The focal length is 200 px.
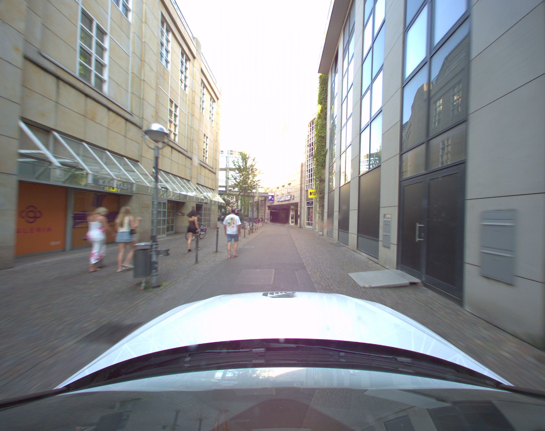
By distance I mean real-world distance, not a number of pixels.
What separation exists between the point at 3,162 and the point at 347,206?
1127 centimetres

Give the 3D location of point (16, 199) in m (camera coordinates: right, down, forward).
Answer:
(-6.61, -0.38, 5.20)

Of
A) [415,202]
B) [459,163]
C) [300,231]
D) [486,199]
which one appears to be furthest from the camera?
[300,231]

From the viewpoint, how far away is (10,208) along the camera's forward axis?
16.8 ft

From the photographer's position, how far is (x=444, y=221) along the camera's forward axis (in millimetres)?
3764

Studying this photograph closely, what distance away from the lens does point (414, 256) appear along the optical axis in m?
4.66

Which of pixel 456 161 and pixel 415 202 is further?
pixel 415 202

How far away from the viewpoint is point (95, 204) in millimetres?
8533

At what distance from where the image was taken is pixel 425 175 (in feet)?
14.3

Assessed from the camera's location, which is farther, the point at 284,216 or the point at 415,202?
the point at 284,216

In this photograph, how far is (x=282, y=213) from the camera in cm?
4527

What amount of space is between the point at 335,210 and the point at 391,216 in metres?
6.28

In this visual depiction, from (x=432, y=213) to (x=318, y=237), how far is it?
10.1 meters

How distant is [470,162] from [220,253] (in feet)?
26.0

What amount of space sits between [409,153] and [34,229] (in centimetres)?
1138

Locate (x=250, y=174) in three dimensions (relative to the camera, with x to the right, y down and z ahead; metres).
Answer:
(-2.90, -4.38, 22.93)

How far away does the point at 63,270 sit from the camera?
532cm

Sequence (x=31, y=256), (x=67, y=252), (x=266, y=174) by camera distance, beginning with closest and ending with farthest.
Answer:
1. (x=31, y=256)
2. (x=67, y=252)
3. (x=266, y=174)

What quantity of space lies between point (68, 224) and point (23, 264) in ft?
7.23

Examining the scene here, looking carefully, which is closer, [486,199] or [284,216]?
[486,199]

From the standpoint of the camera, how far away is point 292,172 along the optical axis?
93.1 ft

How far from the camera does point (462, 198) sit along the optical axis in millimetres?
3402

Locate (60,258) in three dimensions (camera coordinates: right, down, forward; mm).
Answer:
(-6750, 1360, 6381)
